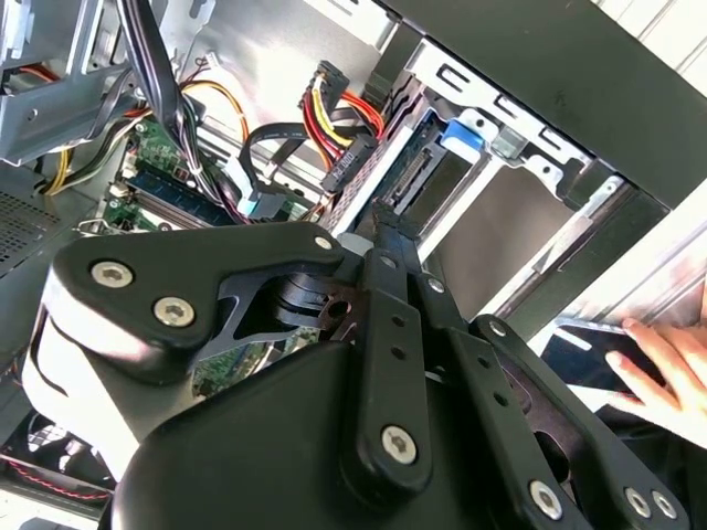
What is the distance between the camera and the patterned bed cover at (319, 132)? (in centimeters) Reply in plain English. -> I can't see the patterned bed cover here.
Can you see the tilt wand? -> no
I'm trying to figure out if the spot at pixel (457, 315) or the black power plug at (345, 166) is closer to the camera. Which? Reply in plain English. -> When the spot at pixel (457, 315) and the black power plug at (345, 166) are compared by distance to the camera, the closer is the spot at pixel (457, 315).
